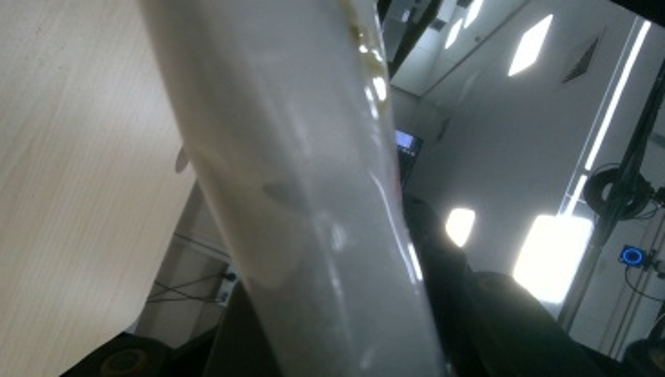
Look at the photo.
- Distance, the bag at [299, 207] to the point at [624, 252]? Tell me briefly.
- Roughly 10.6 feet in a straight line.
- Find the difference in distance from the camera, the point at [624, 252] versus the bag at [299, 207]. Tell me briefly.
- Roughly 8.4 feet.
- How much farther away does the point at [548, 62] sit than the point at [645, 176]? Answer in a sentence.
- The point at [548, 62] is 2.1 feet farther back.
